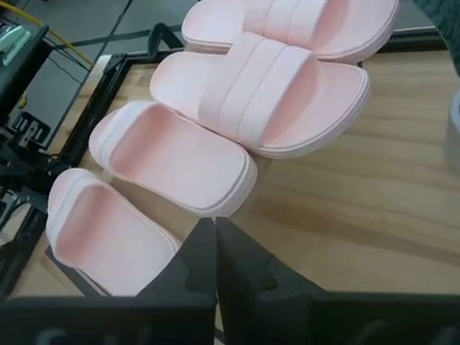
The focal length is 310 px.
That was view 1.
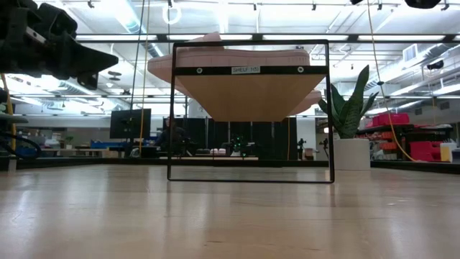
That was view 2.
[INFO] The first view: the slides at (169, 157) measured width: 8.6 centimeters.
